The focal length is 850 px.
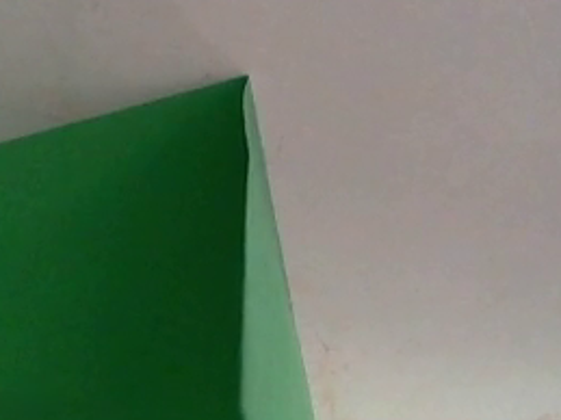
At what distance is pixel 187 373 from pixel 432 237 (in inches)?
2.27

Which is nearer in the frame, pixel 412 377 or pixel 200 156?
pixel 200 156

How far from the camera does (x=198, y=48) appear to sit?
0.125 meters

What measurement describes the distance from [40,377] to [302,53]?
2.48 inches

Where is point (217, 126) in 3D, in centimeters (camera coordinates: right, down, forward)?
(-0.9, -1.2, 12.6)

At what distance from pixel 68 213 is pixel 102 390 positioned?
2.6cm

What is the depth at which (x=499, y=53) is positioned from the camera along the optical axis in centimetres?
16.2

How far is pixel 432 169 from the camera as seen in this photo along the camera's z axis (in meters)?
0.156

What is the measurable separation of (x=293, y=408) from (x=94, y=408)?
32mm

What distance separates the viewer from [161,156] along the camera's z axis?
0.120 m

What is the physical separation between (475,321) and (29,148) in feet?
0.323

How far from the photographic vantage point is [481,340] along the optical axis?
0.173 meters

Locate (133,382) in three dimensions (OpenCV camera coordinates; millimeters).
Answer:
(-21, 25, 120)

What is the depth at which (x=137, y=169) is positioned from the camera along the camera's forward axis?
11.8 centimetres

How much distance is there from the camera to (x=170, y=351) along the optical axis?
12.3 centimetres

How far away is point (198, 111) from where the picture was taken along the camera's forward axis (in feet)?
0.408

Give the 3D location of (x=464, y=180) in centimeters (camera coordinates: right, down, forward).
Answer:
(3.5, -0.5, 16.2)

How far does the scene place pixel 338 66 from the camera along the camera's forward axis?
140mm

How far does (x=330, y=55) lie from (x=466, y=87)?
3.3 cm
